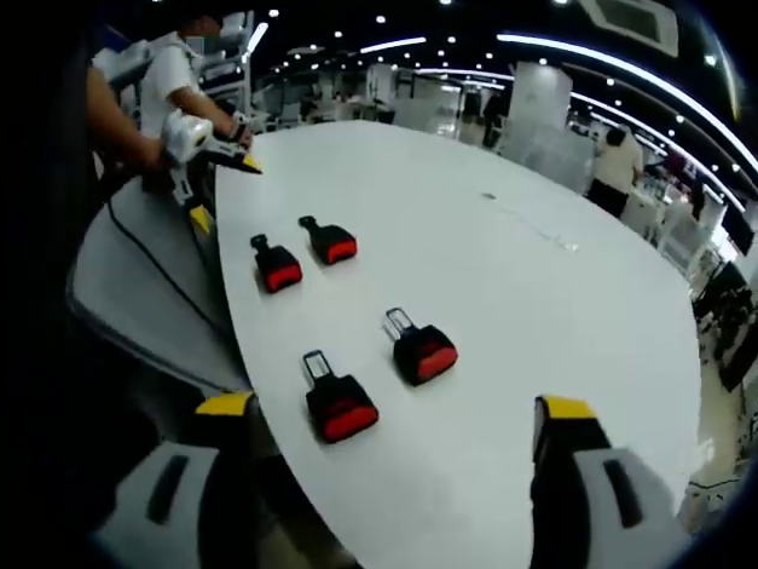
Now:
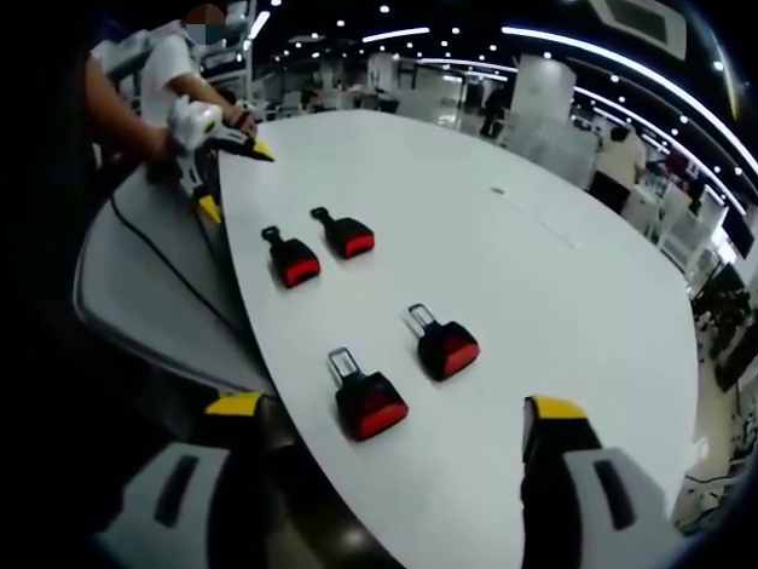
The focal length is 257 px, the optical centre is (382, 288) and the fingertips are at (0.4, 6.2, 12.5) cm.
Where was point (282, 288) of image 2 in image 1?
[265, 293]
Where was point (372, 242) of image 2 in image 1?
[355, 248]
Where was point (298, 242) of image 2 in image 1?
[282, 249]
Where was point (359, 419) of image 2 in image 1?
[329, 421]
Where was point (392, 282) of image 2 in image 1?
[374, 287]
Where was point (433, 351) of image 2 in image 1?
[408, 355]
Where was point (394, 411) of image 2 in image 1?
[364, 414]
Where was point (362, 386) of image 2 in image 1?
[332, 388]
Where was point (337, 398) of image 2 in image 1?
[308, 400]
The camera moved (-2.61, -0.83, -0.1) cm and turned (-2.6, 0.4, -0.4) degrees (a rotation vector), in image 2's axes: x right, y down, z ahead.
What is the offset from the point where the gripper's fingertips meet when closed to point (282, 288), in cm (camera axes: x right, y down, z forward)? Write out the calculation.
In image 1: (265, 293)
Lens distortion: too large to triangulate
Estimated depth ≈ 30.4 cm
Right of the camera ≈ -12.6 cm
Down from the camera ≈ 0.1 cm
Offset = (right, down, depth) − fingertips = (-12.6, 0.1, 30.4) − (0.4, 6.2, 12.5) = (-13.0, -6.1, 17.9) cm
Is that point where the fingertips would close? no
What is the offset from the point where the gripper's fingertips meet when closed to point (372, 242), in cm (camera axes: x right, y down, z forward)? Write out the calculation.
In image 1: (355, 248)
Lens distortion: small
With the camera's turn undone = (355, 248) rotated by (2.6, -0.4, 0.4) degrees = (353, 236)
Parallax in x = 353 − 372 = -19 px
Pixels from centre = 353 − 382 = -29 px
Depth = (focal length × move right − pixels from centre × move ahead) / parallax = (257 × (-2.61) − (-29) × (-0.1)) / (-19) = (-670.77 − 2.9) / (-19) = -673.67 / (-19) = 35.5 cm
Right of the camera = (x − centre x) × depth / focal length = (372 − 382) × 35.5 / 257 = -1.4 cm
Down from the camera = (y − centre y) × depth / focal length = (242 − 288) × 35.5 / 257 = -6.4 cm
Offset = (right, down, depth) − fingertips = (-1.4, -6.4, 35.5) − (0.4, 6.2, 12.5) = (-1.8, -12.6, 23.0) cm
Is that point where the fingertips would close? no
